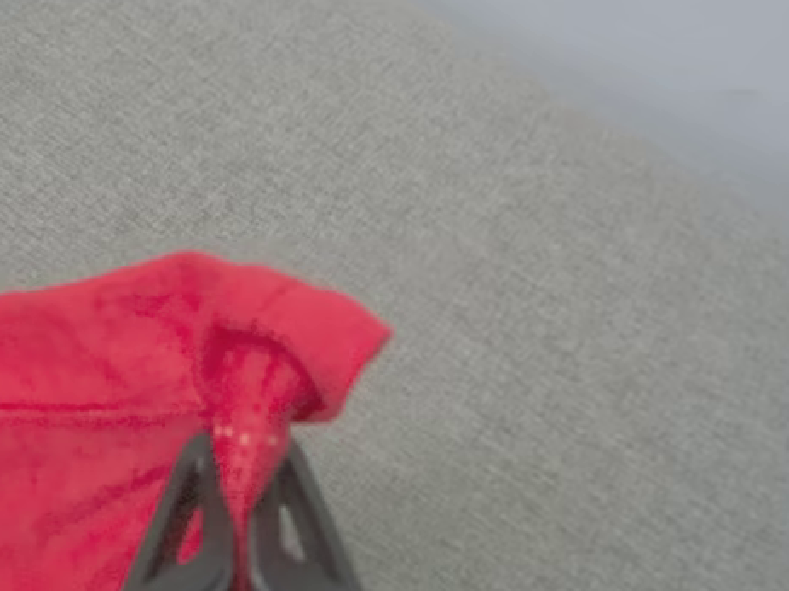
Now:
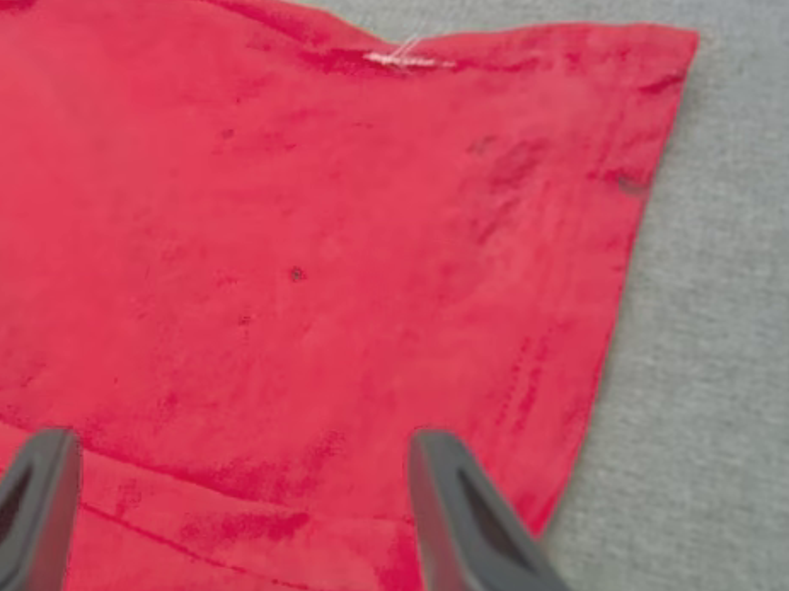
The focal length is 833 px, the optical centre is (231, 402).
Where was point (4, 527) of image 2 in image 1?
on the gripper
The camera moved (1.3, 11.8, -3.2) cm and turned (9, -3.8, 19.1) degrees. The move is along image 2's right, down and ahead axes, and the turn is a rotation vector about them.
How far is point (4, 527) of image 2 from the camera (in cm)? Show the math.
Same point in image 1: it moves with the camera, so can't triangulate
Estimated depth ≈ 9.4 cm
